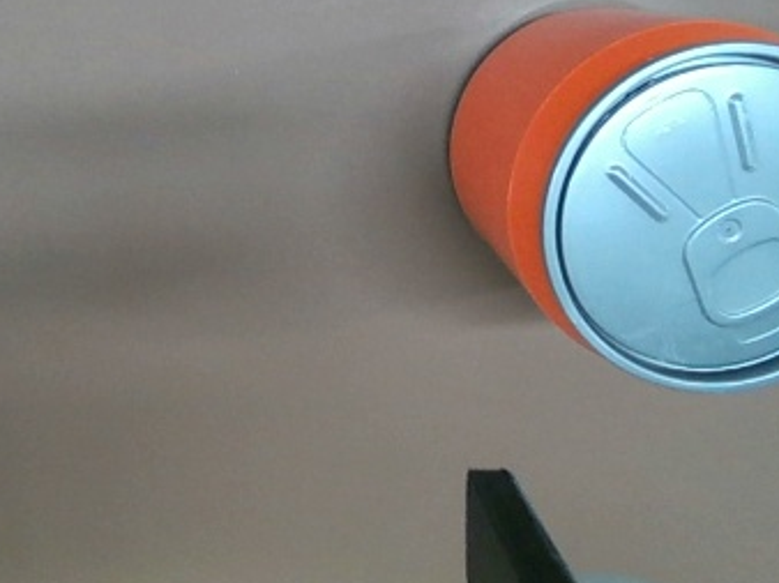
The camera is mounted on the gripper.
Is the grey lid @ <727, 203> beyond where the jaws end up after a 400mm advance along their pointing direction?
nope

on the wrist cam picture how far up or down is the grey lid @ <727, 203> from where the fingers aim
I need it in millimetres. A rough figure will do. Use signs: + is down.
-12

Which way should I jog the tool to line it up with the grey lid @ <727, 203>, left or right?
right

